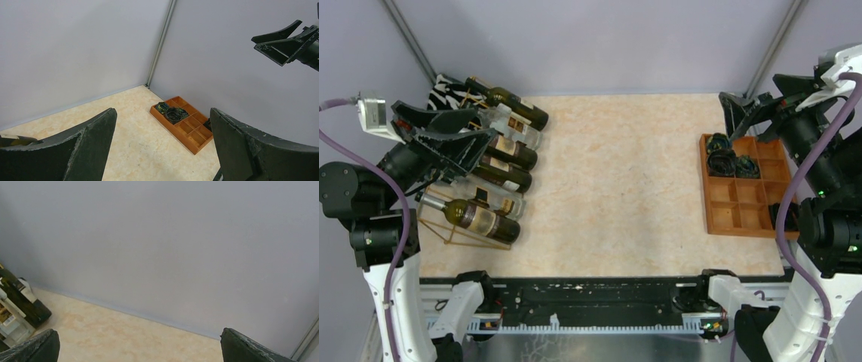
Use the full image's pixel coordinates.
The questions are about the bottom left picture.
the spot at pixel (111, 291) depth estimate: 94.2 cm
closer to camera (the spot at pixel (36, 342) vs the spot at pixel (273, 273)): the spot at pixel (36, 342)
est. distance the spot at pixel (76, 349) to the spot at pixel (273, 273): 60.6 cm
